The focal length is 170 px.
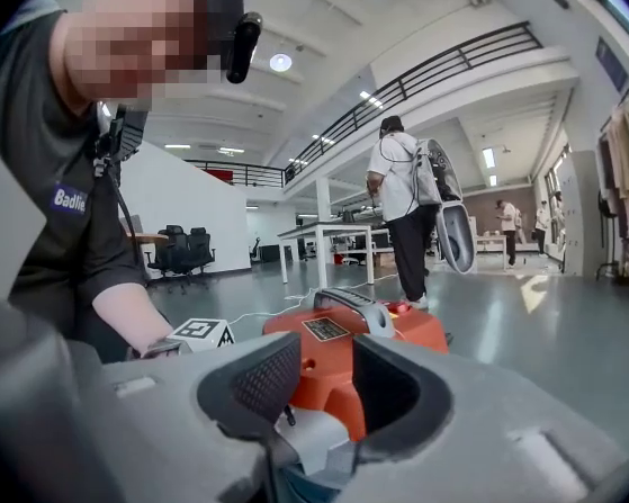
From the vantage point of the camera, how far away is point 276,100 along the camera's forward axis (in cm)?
508.1

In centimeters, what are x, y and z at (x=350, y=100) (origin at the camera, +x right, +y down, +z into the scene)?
(114.1, -513.8, 454.7)

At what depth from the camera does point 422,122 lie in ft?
6.233

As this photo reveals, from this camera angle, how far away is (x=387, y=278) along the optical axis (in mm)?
2187

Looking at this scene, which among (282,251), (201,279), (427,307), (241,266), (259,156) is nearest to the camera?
(427,307)

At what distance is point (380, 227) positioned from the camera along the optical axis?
10.134 ft

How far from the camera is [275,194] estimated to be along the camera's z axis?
5.937 metres

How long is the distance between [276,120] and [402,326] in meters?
8.376

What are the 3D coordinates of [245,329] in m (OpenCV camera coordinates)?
(-0.469, 0.524, 1.062)

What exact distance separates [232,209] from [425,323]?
180.21 inches

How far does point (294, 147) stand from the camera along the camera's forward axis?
287.91 inches

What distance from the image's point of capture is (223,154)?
23.842 feet

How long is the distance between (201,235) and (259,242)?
3.363 metres

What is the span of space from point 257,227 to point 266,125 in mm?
4520

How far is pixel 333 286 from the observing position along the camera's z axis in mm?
2020

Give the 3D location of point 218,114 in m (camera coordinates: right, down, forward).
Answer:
(-3.841, -5.343, 5.140)

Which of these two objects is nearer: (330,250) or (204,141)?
(330,250)

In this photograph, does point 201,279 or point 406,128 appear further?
point 201,279

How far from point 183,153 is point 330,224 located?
9.149 m

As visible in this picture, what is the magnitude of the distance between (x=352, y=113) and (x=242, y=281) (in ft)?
14.023

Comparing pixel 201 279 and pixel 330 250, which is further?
pixel 330 250

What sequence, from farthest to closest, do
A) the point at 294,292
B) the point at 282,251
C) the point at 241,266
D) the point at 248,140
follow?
the point at 248,140
the point at 241,266
the point at 282,251
the point at 294,292

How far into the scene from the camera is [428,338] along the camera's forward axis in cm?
17.9
